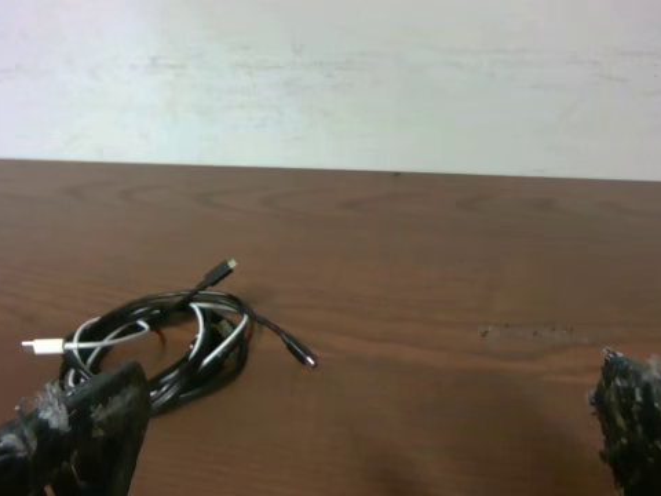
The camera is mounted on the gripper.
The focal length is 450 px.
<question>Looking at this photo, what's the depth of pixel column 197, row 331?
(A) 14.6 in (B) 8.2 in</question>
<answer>A</answer>
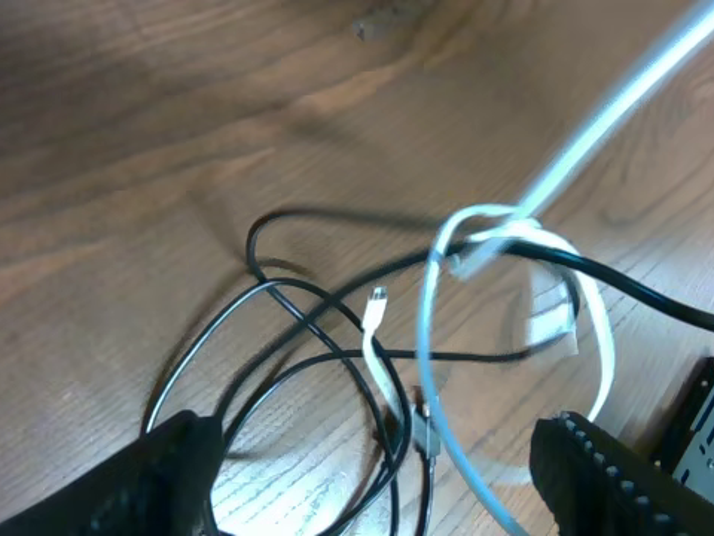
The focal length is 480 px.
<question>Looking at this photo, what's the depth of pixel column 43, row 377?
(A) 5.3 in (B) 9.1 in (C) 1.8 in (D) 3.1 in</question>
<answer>B</answer>
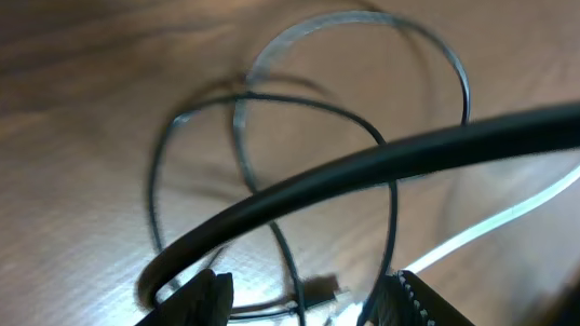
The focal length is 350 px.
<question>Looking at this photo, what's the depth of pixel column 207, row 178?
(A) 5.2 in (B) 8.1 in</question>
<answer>B</answer>
